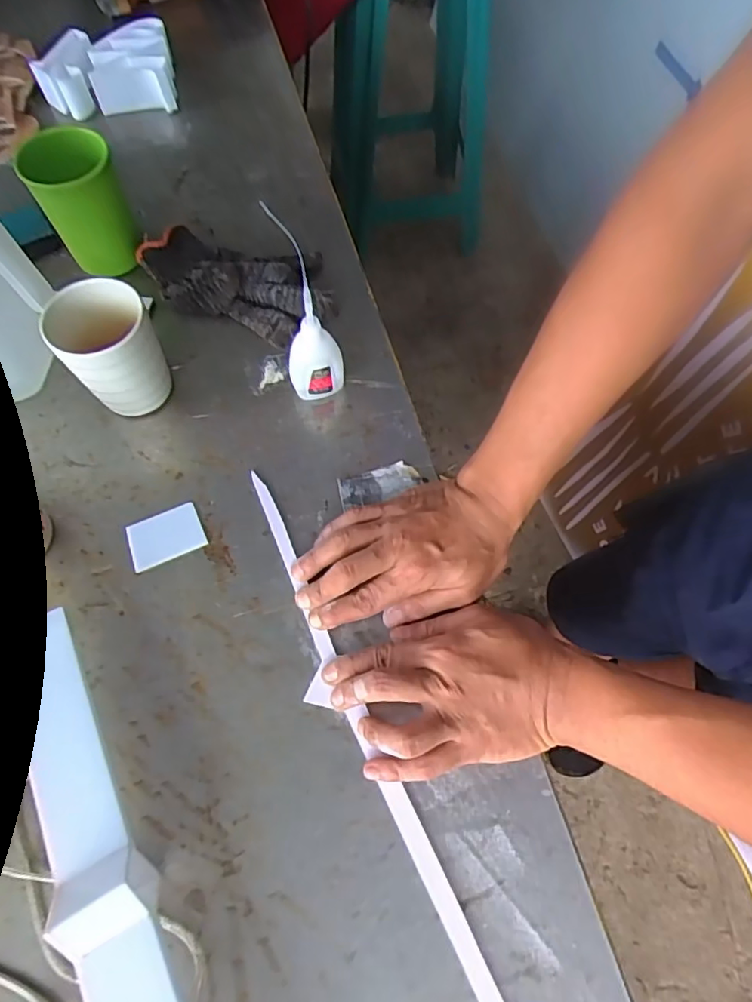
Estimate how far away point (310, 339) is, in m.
0.409
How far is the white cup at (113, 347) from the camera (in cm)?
44.2
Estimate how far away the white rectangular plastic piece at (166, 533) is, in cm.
43.3
